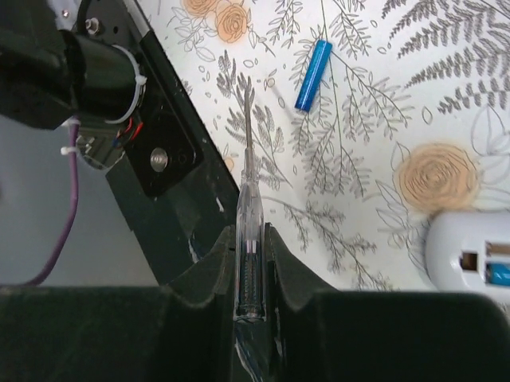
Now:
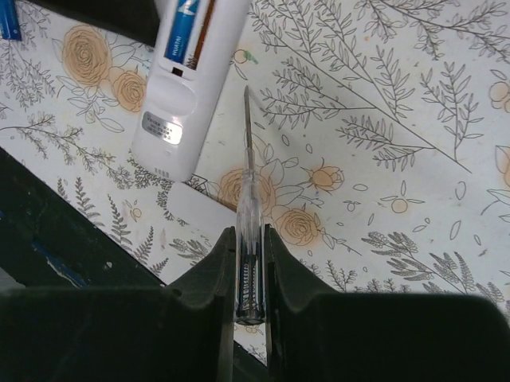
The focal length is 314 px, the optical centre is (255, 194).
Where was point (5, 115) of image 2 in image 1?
[279, 187]
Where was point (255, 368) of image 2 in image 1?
out of view
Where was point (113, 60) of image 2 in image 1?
[475, 201]
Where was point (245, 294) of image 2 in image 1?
moved
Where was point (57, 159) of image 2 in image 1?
[318, 258]
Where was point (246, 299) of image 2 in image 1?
moved
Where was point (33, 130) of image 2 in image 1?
[305, 217]
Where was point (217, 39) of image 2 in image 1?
out of view
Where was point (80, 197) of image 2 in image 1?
hidden
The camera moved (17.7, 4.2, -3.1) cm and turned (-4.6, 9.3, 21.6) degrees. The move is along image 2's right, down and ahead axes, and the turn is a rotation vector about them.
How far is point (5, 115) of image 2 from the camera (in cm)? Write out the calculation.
Match in image 1: (279, 187)
Lens distortion: small
Without the rotation = (279, 187) rotated by (4.6, -9.3, -21.6) degrees = (220, 163)
Parallax in x = 220 - 5 = 215 px
Pixels from centre = 220 - 255 = -35 px
Depth = (focal length × move right - pixels from centre × move ahead) / parallax = (314 × 17.7 - (-35) × (-3.1)) / 215 = (5557.8 - 108.5) / 215 = 5449.3 / 215 = 25.3 cm
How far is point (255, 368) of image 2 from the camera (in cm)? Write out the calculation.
Match in image 1: out of view, so can't triangulate
Depth by eye ≈ 25.9 cm
